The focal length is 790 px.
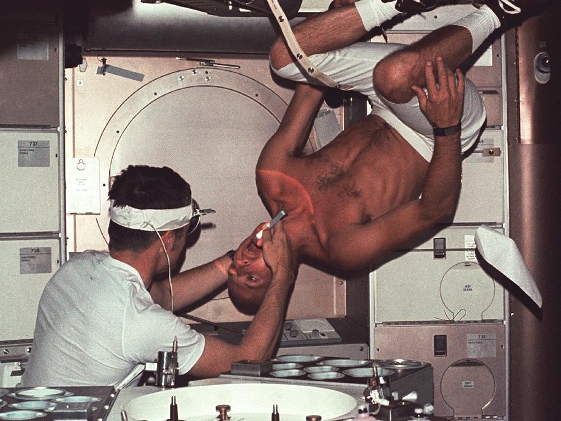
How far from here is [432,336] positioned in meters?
3.63

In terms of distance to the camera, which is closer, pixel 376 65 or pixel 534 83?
pixel 376 65

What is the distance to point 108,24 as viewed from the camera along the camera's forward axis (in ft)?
11.4

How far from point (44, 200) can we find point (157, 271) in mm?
925

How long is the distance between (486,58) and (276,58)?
1.11 meters

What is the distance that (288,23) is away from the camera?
239 centimetres

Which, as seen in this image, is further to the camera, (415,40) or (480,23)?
(415,40)

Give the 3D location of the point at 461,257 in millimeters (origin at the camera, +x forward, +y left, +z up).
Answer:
(3664, -844, -217)

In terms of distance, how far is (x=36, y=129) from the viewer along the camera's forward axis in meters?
3.44

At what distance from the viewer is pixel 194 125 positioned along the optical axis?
3996 mm

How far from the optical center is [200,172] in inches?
158

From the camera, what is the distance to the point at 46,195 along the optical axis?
11.3ft

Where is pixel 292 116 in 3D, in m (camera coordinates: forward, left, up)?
(3.66, -0.06, 0.44)

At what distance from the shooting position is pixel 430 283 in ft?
11.9

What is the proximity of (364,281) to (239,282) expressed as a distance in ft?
2.21

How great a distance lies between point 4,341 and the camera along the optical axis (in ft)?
11.0

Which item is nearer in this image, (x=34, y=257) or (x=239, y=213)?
(x=34, y=257)

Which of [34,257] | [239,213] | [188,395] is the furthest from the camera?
[239,213]

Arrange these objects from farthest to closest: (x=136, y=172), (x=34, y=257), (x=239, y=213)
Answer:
(x=239, y=213) > (x=34, y=257) > (x=136, y=172)

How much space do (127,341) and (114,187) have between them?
580mm

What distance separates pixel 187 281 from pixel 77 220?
95cm

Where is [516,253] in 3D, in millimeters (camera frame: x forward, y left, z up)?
(3256, -977, -179)

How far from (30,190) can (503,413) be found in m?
2.39
